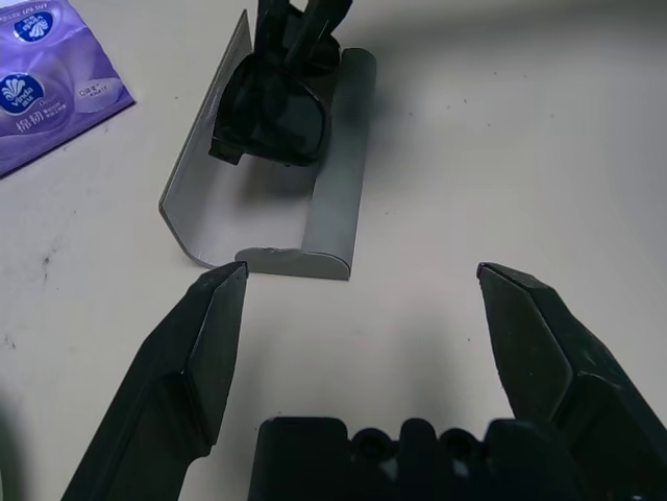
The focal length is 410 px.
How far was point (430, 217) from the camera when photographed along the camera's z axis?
214 millimetres

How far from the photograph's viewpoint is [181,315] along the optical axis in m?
0.09

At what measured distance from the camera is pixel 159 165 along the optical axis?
0.861ft

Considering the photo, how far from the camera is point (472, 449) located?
0.192ft

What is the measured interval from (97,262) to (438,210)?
19.0 centimetres

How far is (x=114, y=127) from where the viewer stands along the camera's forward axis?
288 mm

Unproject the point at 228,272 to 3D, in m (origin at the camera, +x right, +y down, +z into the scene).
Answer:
(-0.029, 0.007, 0.111)

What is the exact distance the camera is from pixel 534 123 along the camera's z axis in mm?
239

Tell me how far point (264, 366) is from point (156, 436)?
0.11m

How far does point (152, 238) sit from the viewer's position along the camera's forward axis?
9.10 inches

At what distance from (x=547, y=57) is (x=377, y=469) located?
0.974 ft

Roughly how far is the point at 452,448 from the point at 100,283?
21.4 cm

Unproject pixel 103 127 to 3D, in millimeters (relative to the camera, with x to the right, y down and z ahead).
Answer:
(-165, -86, 289)

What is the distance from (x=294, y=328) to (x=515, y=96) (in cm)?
19.6

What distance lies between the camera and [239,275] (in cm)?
11.7

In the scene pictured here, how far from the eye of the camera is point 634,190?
8.15 inches

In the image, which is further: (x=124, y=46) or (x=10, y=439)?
(x=124, y=46)

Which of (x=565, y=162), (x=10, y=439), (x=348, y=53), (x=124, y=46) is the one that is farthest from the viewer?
(x=124, y=46)

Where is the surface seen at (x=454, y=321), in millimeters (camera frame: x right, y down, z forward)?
(54, 33, 183)

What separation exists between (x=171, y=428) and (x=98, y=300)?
16.4 cm

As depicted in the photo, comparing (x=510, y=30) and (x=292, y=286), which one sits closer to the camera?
(x=292, y=286)

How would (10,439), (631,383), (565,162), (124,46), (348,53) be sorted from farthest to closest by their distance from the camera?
(124,46), (348,53), (565,162), (10,439), (631,383)

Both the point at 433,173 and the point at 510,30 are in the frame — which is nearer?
the point at 433,173
